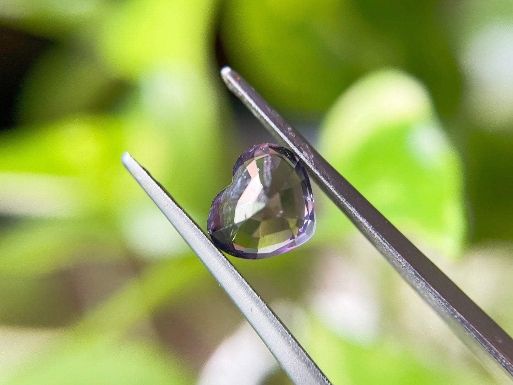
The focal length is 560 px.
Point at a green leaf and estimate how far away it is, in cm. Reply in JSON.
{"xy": [397, 159], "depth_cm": 14.1}
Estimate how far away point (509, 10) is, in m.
0.14
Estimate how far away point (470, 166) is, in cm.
13.9
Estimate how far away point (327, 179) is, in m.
0.08
